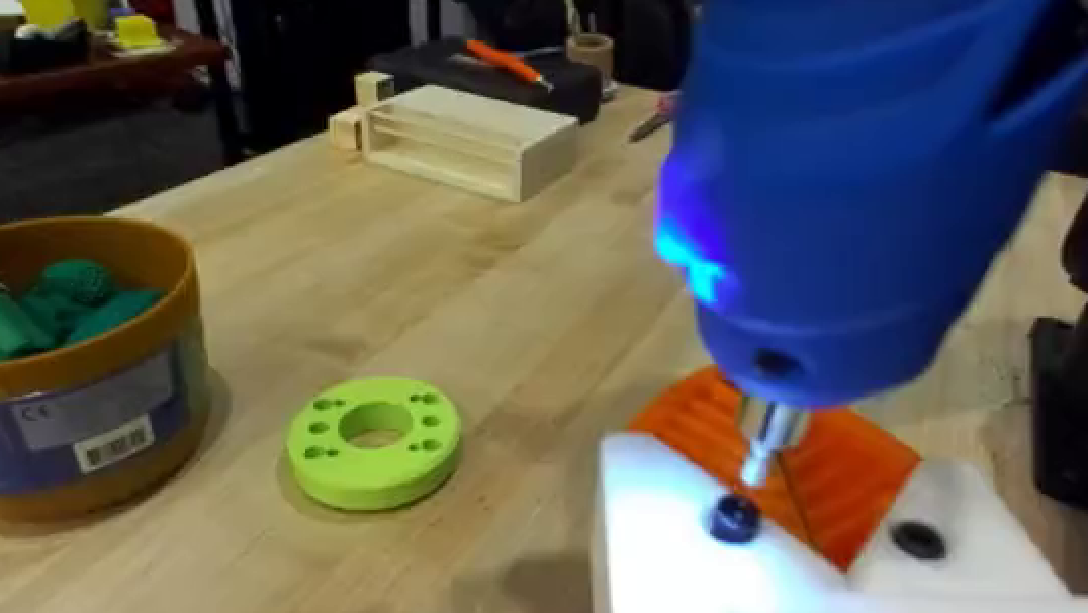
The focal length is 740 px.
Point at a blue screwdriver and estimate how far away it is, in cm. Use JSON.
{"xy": [876, 142], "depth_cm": 9.5}
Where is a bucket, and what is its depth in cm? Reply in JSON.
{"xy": [65, 397], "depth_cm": 30.4}
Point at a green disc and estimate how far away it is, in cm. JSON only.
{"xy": [373, 442], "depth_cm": 39.9}
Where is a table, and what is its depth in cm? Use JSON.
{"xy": [431, 264], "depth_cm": 57.2}
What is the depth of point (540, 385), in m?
0.454
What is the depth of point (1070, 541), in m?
0.377
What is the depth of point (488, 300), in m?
0.534
